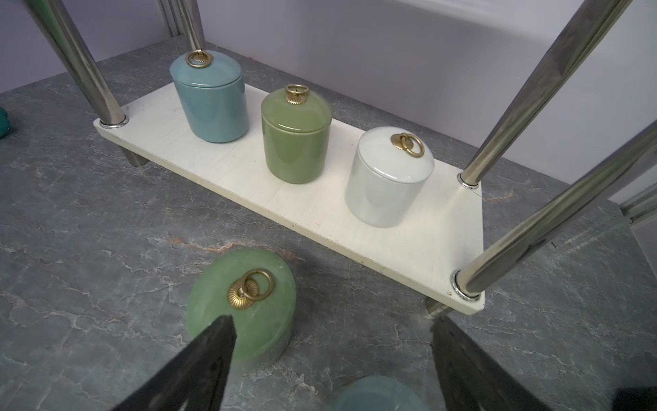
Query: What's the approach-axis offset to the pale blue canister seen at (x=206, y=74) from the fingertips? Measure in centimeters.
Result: about 21.2 cm
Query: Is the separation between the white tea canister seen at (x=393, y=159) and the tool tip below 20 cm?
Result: yes
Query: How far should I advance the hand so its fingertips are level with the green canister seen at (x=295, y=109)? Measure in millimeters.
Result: about 181 mm
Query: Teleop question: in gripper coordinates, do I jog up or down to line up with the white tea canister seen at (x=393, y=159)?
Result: up
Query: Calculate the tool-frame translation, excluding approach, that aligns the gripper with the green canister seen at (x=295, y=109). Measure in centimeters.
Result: left: 3.7 cm; up: 6.1 cm
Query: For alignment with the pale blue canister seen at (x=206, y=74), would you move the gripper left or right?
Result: left
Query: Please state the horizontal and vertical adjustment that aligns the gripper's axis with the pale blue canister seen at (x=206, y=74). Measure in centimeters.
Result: left: 13.5 cm; up: 9.0 cm
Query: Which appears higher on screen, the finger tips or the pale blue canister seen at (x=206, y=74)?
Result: the pale blue canister seen at (x=206, y=74)
